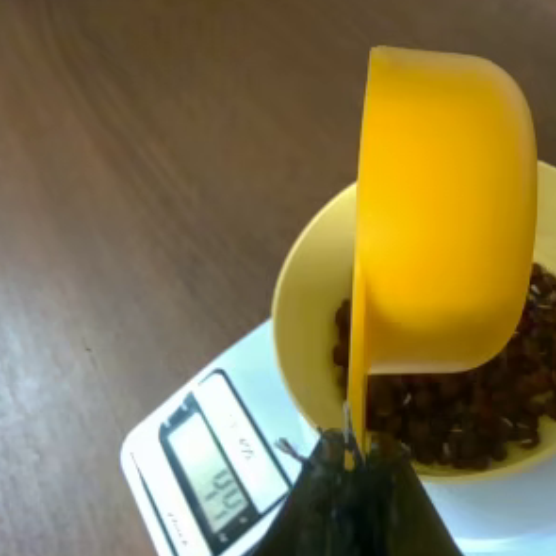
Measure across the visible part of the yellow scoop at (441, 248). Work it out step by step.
Real size ≈ 3.3 cm
Endpoints: (356, 245), (533, 253)
Apparent size = √((533 - 356)² + (253 - 245)²) = 177 px
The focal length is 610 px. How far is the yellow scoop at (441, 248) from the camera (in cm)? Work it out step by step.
Distance from the camera = focal length × real size / apparent size = 610 × 3.3 / 177 = 11.4 cm
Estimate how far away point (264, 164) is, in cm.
37.3
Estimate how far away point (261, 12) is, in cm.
46.1
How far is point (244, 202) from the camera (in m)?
0.360
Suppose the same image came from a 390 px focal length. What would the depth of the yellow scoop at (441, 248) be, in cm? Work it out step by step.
Distance from the camera = focal length × real size / apparent size = 390 × 3.3 / 177 = 7.3 cm
